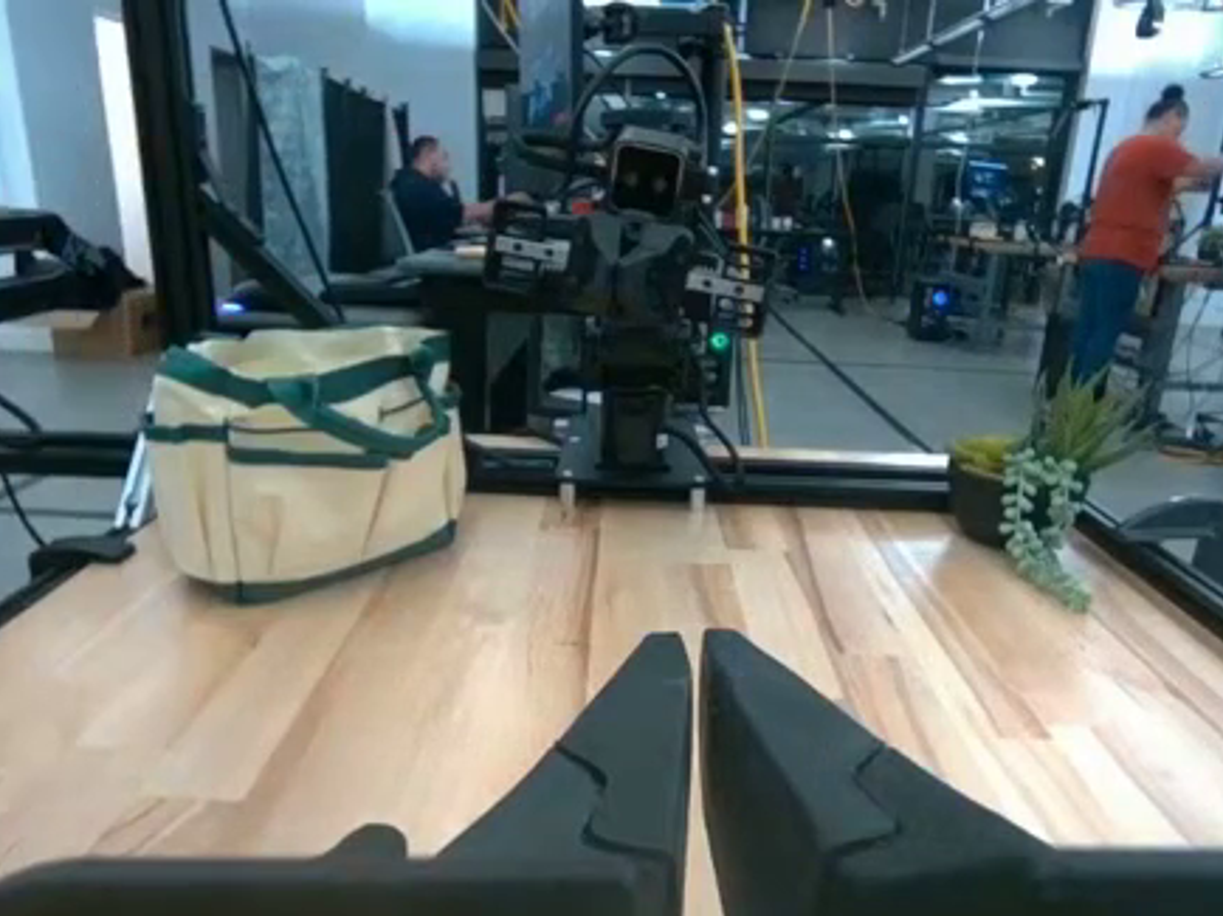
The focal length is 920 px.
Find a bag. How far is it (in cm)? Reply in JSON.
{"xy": [308, 455], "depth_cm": 51.9}
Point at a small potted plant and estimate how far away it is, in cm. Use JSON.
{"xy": [1021, 477], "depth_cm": 65.5}
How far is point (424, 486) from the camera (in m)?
0.595
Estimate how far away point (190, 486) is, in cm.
52.9
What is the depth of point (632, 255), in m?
0.530
